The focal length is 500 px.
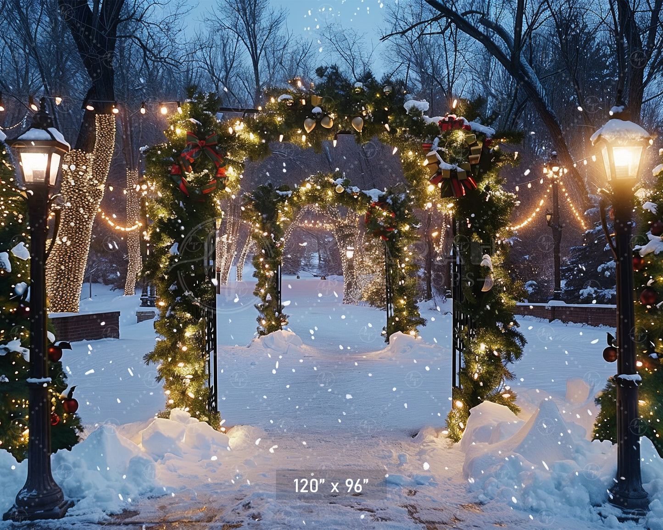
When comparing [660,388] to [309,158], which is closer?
[660,388]

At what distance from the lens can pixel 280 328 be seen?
14.7 m

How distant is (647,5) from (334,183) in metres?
10.4

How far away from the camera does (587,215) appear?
69.8 ft

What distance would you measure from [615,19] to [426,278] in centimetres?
1631

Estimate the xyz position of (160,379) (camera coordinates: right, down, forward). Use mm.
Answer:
(-2262, 1513, 6559)

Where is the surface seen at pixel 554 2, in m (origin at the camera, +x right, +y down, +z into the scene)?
(6.89, -8.09, 15.30)

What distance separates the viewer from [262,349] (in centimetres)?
1338

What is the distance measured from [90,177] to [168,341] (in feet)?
34.4

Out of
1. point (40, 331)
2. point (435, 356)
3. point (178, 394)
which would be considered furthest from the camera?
point (435, 356)

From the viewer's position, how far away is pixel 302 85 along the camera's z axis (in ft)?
25.2

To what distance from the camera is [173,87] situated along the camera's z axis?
27359 millimetres

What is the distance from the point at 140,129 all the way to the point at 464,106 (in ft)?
74.0

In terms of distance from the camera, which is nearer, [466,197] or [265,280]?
[466,197]

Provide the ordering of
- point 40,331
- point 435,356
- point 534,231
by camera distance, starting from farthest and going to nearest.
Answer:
point 534,231
point 435,356
point 40,331

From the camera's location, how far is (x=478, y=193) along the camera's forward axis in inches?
263

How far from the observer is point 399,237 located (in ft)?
47.2

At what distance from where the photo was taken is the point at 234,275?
55906 millimetres

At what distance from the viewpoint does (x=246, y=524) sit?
4.03 meters

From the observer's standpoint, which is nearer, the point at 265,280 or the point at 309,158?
the point at 265,280

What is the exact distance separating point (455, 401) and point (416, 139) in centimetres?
373

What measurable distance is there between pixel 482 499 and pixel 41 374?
4.07 m

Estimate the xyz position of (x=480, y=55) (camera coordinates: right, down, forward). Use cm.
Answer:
(787, -1108, 2619)
